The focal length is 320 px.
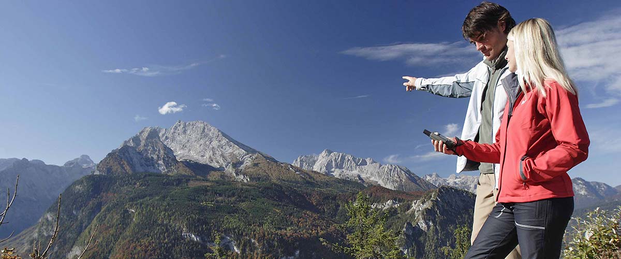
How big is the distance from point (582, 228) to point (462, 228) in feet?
99.7

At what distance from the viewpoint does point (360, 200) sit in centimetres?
2377

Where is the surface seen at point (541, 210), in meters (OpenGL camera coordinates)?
(1.71, -0.59, -2.33)

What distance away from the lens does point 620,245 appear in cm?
433

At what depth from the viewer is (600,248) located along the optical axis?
4449mm

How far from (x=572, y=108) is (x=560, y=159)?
0.38 metres

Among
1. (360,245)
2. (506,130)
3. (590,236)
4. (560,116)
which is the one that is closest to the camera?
(560,116)

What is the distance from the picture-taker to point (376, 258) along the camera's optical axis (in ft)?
72.5

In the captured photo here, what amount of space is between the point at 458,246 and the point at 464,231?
1580 mm

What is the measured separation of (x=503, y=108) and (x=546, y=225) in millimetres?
1166

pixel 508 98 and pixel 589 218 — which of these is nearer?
pixel 508 98

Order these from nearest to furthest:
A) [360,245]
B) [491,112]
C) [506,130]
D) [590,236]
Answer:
[506,130] < [491,112] < [590,236] < [360,245]

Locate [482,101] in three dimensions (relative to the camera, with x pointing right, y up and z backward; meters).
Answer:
(1.93, 0.31, -3.54)

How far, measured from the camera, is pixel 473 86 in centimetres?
373

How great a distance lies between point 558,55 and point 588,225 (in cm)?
378

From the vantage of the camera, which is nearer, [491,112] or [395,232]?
[491,112]

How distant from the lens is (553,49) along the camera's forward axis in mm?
2482

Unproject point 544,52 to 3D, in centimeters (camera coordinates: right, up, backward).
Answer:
(185, 61, -249)

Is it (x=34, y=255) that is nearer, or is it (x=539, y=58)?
(x=539, y=58)

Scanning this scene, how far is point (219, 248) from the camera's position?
118 feet

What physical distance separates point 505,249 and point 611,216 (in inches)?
147

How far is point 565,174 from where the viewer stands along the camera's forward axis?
244 centimetres

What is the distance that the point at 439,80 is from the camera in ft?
13.7
